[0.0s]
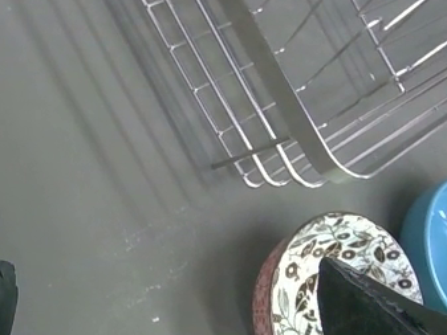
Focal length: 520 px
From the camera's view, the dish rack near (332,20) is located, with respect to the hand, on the right.
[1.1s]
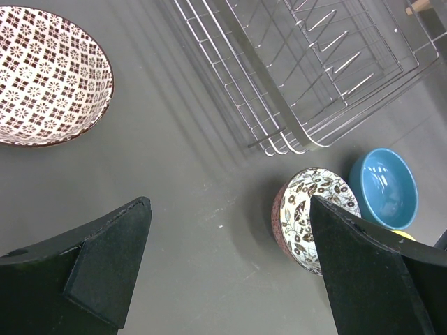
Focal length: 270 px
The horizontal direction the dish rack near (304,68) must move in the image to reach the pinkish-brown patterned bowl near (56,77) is left.
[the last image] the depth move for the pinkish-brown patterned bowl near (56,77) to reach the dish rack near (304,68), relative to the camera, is farther
